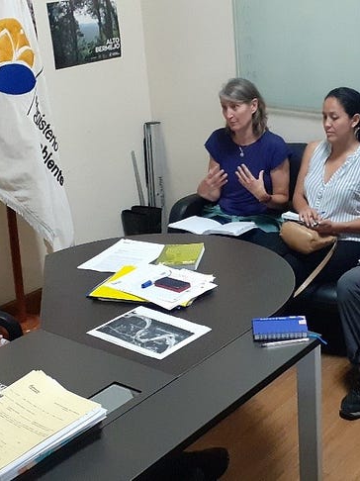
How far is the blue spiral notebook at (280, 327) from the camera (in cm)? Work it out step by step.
Opposite edges: (252, 330), (308, 327)
Real size ≈ 14.9 cm
Size in pixels = sqrt((308 - 252)^2 + (330 - 327)^2) = 56 px
Focal length ≈ 730 px
Depth = focal length * real size / size in pixels = 730 * 14.9 / 56 = 194.2 cm
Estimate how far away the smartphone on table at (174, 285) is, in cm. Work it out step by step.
Opposite edges: (156, 280), (188, 288)
Real size ≈ 10.3 cm
Size in pixels = sqrt((188 - 156)^2 + (288 - 280)^2) = 33 px
Depth = focal length * real size / size in pixels = 730 * 10.3 / 33 = 227.8 cm
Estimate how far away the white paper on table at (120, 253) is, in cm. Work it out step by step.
Opposite edges: (77, 267), (164, 244)
Real size ≈ 31.3 cm
Size in pixels = sqrt((164 - 77)^2 + (267 - 244)^2) = 90 px
Depth = focal length * real size / size in pixels = 730 * 31.3 / 90 = 253.9 cm
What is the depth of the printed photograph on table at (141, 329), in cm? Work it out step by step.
Opposite edges: (86, 333), (210, 329)
Real size ≈ 33.4 cm
Size in pixels = sqrt((210 - 86)^2 + (333 - 329)^2) = 124 px
Depth = focal length * real size / size in pixels = 730 * 33.4 / 124 = 196.6 cm
